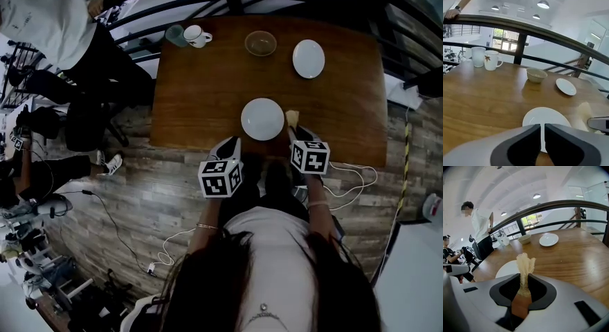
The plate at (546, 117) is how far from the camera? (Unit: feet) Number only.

0.9

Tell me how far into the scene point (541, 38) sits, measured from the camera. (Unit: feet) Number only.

1.9

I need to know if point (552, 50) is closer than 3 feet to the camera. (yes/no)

no

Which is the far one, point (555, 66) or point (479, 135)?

point (555, 66)

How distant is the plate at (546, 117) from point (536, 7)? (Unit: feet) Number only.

16.7

